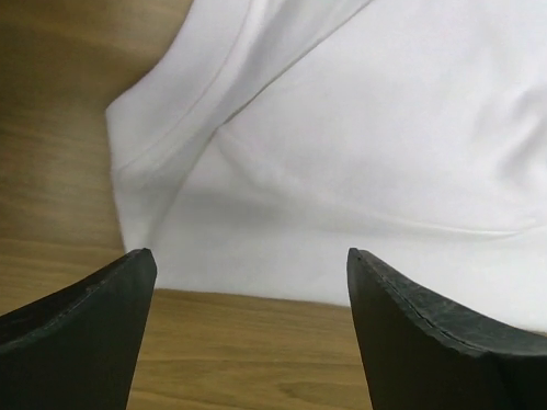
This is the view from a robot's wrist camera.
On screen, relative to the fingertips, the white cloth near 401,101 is higher.
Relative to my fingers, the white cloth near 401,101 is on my right.
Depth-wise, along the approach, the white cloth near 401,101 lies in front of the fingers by 2.9 in.
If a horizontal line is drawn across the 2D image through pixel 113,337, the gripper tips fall above it.
